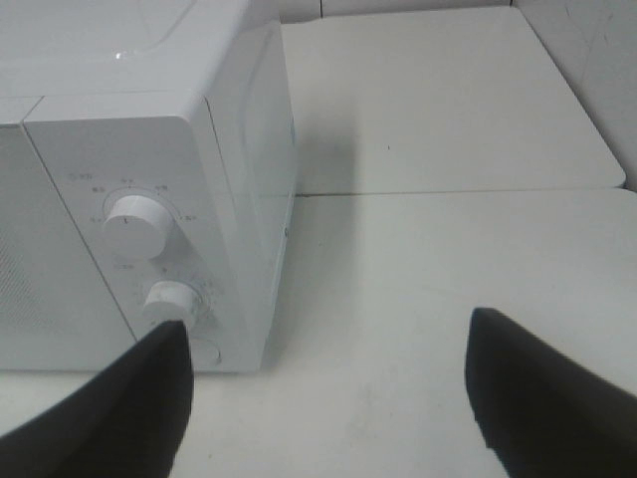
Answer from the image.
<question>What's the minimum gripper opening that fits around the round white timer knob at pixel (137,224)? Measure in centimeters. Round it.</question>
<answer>approx. 3 cm</answer>
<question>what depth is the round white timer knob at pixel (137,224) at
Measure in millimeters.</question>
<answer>approx. 289 mm</answer>
